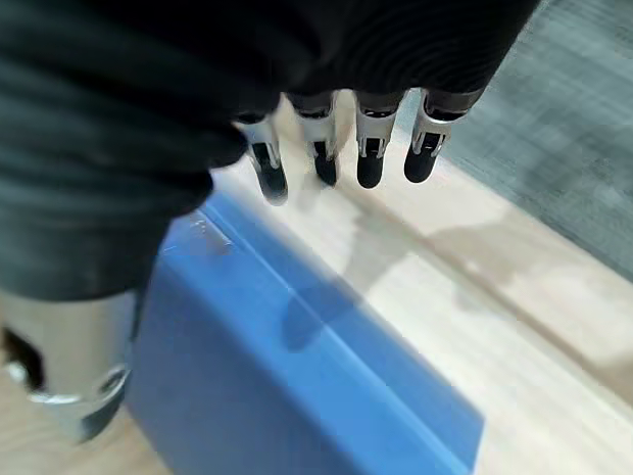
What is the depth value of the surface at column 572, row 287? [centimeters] Around 16.9 cm.
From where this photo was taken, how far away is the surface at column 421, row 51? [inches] Around 2.9 in.
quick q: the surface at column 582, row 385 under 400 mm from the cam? Yep
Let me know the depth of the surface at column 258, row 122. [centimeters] Around 12.0 cm.
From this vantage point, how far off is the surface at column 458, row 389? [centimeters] 18.8 cm from the camera.
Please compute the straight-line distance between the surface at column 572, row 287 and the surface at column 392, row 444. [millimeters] Roughly 122 mm.
